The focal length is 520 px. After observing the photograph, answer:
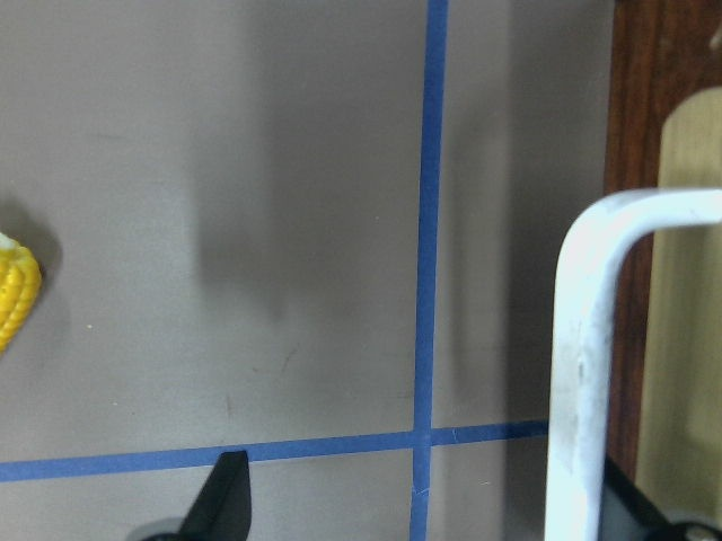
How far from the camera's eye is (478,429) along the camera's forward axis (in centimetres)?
29.0

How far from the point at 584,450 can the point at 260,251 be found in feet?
0.54

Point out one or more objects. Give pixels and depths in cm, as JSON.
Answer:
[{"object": "white handle", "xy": [587, 338], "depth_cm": 13.7}]

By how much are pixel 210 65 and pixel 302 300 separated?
113mm

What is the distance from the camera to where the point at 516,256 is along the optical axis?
0.27 metres

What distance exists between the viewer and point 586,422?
136mm

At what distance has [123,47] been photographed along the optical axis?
0.22 meters

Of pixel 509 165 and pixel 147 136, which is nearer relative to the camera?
pixel 147 136

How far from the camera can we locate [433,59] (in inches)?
9.63

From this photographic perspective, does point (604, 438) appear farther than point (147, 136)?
No

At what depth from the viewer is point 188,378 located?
0.829ft

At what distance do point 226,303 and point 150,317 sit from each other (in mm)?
35

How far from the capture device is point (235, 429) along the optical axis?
26.2cm

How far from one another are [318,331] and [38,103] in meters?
0.16

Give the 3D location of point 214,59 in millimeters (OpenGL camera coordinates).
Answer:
(-64, 93, -226)

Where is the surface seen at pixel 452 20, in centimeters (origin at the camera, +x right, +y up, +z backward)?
(4.1, 11.7, -24.3)

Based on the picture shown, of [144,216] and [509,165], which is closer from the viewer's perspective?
[144,216]

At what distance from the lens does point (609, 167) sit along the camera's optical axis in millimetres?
269
